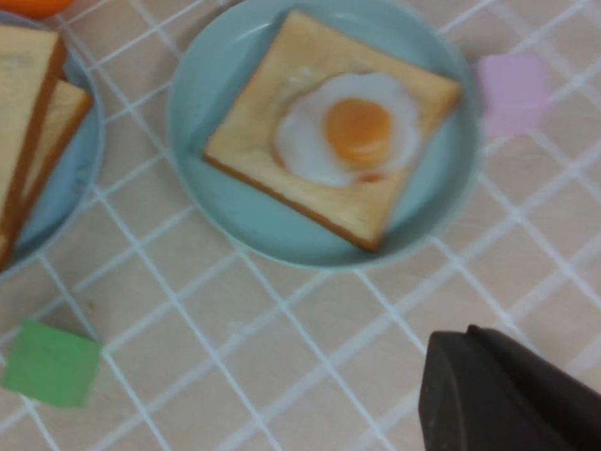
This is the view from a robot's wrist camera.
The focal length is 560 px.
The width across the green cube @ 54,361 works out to 45 mm.
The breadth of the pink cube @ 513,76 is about 38 mm.
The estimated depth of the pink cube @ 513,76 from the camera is 330 mm.
